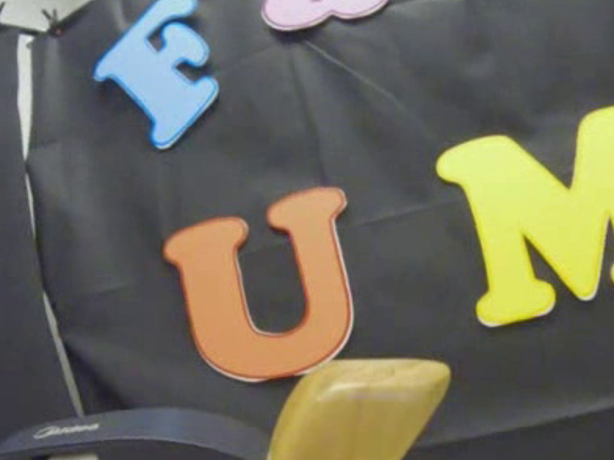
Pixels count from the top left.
Distance of the spot at pixel [481, 290] from the lens?
Answer: 27.2 inches
The spot at pixel [475, 362] — depth?
Answer: 26.4 inches
Which object has the greater depth, the spot at pixel [25, 146] or the spot at pixel [288, 391]?
Answer: The spot at pixel [25, 146]
I want the one farther from the camera, the spot at pixel [47, 127] or the spot at pixel [548, 39].
Answer: The spot at pixel [47, 127]
Give me the depth of the spot at pixel [597, 97].
Answer: 26.9 inches
I want to know how far the spot at pixel [288, 391] is from the spot at pixel [548, 39].
Answer: 30.8 inches
